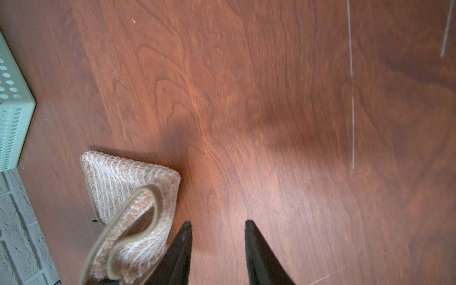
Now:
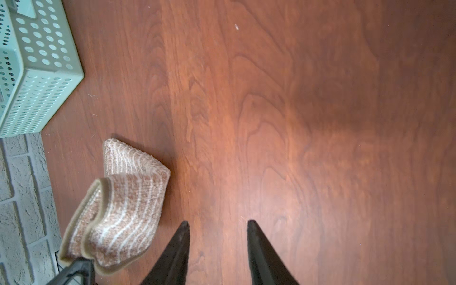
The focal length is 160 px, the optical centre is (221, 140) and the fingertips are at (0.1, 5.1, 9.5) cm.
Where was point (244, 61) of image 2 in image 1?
[147, 50]
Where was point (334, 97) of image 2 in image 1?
[219, 62]
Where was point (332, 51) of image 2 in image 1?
[206, 20]
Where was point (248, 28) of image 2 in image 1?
[142, 19]
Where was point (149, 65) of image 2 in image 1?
[80, 77]
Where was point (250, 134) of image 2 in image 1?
[168, 118]
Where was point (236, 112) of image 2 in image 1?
[153, 101]
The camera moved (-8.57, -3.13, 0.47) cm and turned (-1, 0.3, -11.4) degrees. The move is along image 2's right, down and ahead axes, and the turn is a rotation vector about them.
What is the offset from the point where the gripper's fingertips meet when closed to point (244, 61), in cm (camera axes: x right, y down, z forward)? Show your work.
Match in image 1: (147, 50)
Lens distortion: small
With the camera's turn undone = (147, 50) rotated by (1, -0.3, 11.4) degrees = (165, 33)
Parallax in x = 165 - 244 = -79 px
Pixels from centre = 165 - 221 = -56 px
Depth = (focal length · move right - pixels from centre · move ahead) / parallax = (160 · (-8.57) - (-56) · 0.47) / (-79) = (-1371.2 - (-26.32)) / (-79) = -1344.88 / (-79) = 17.0 cm
Right of the camera ≈ 2.5 cm
Down from the camera ≈ -7.9 cm
From the fingertips = (right, down, depth) - fingertips = (2.5, -7.9, 17.0) - (0.1, 5.1, 9.5) = (2.4, -13.0, 7.5) cm
Is that point where the fingertips would close? no
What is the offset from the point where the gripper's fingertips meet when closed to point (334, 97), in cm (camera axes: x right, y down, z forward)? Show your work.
Match in image 1: (219, 62)
Lens distortion: small
With the camera's turn undone = (219, 62) rotated by (1, -0.3, 11.4) degrees = (234, 60)
Parallax in x = 234 - 334 = -100 px
Pixels from centre = 234 - 221 = 13 px
Depth = (focal length · move right - pixels from centre · move ahead) / parallax = (160 · (-8.57) - 13 · 0.47) / (-100) = (-1371.2 - 6.11) / (-100) = -1377.31 / (-100) = 13.8 cm
Right of the camera ≈ 9.9 cm
Down from the camera ≈ -3.5 cm
From the fingertips = (right, down, depth) - fingertips = (9.9, -3.5, 13.8) - (0.1, 5.1, 9.5) = (9.8, -8.6, 4.3) cm
Is that point where the fingertips would close? no
